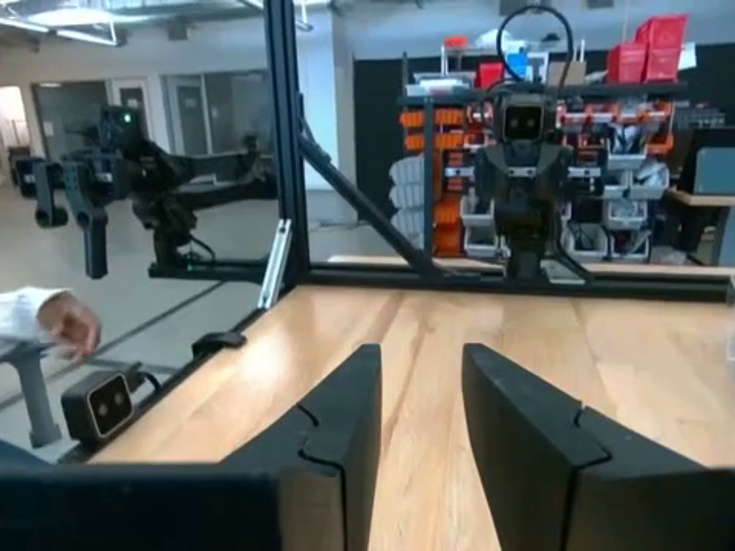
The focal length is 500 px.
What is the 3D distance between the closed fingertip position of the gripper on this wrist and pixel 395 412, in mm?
351

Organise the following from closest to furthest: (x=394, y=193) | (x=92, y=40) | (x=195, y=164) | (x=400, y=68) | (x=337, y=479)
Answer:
(x=337, y=479)
(x=195, y=164)
(x=394, y=193)
(x=400, y=68)
(x=92, y=40)

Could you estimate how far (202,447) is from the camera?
0.404 m

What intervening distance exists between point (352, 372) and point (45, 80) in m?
5.784

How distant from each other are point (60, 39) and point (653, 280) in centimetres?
552.2

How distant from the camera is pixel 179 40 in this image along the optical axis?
4596mm

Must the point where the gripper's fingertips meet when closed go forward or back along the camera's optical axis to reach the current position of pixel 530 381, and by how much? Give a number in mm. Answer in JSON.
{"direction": "back", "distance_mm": 25}

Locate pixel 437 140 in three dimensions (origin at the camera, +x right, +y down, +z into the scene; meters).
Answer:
(0.381, -0.741, 2.712)

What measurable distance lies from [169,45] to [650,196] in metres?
4.350

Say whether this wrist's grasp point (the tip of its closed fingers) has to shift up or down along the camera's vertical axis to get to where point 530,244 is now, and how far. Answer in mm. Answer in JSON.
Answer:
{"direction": "up", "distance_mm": 65}

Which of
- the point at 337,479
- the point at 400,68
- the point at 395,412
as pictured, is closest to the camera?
the point at 337,479

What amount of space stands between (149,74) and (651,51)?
168.07 inches

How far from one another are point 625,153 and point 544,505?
7.727ft

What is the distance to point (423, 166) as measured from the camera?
9.247 ft

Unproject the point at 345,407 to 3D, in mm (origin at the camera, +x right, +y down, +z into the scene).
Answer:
(-3, 20, 73)

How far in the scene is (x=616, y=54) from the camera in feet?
6.714

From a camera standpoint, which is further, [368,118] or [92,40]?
[92,40]

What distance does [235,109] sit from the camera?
469.8 centimetres

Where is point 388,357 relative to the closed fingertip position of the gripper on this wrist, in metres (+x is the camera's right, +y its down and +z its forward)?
(0.011, 0.072, 0.444)

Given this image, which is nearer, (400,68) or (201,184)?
(201,184)

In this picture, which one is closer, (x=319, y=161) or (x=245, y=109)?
(x=319, y=161)

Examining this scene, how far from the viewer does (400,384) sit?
0.492 metres

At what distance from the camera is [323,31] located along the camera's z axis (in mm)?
4467

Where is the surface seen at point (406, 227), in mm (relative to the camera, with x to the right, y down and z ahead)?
(236, -291, 3000)

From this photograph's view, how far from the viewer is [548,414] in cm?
7.1

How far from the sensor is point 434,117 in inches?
103.96
